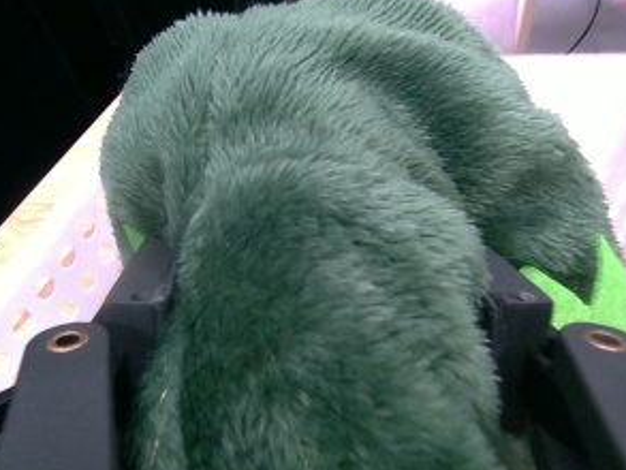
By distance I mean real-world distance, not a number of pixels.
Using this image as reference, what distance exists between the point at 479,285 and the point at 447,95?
34mm

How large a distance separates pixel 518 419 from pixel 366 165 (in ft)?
0.151

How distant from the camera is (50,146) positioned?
40.28 inches

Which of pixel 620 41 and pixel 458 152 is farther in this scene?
pixel 620 41

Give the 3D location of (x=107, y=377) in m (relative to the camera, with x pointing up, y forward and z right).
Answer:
(-0.019, 0.059, -0.027)

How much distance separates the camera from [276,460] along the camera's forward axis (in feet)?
0.203

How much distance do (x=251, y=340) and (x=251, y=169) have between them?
0.026 metres

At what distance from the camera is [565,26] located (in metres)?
1.443

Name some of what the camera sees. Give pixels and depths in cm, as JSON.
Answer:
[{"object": "plush toy", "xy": [330, 169], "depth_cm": 7.2}]

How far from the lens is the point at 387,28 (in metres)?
0.083

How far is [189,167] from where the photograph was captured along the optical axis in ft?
0.262

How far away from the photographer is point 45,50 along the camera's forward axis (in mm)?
967

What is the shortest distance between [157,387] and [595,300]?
0.077 meters

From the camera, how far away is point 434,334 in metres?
0.067

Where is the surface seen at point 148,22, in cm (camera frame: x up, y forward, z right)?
(55.3, 116.4, -42.8)

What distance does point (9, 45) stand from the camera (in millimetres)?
882

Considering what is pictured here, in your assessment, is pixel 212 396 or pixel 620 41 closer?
pixel 212 396

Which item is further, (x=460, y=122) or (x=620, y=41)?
(x=620, y=41)
